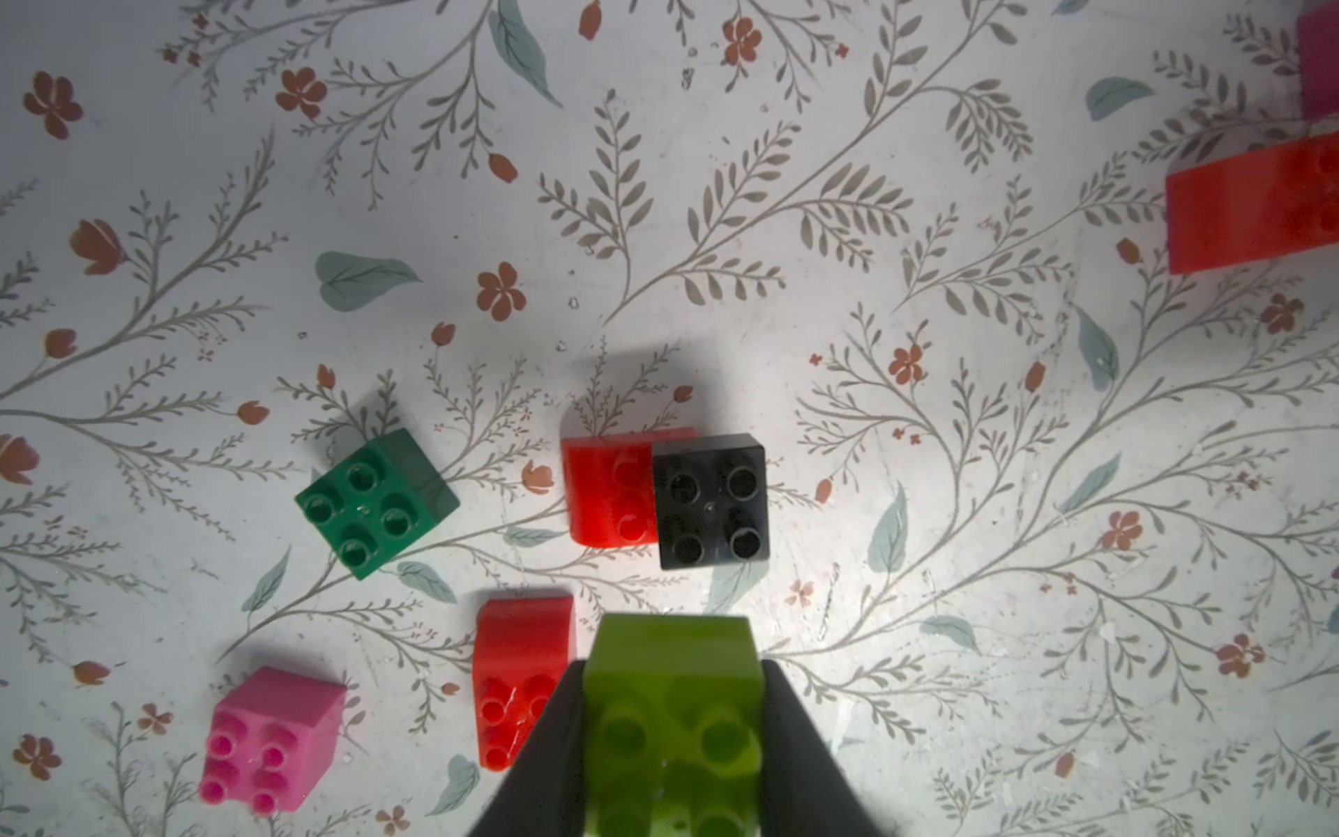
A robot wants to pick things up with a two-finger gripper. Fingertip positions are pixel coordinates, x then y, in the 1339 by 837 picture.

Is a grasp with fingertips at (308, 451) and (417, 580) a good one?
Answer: Yes

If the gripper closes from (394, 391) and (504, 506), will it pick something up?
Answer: No

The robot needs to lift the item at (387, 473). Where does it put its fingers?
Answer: [[306, 402], [430, 609]]

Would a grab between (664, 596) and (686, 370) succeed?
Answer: Yes

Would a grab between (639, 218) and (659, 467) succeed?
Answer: No

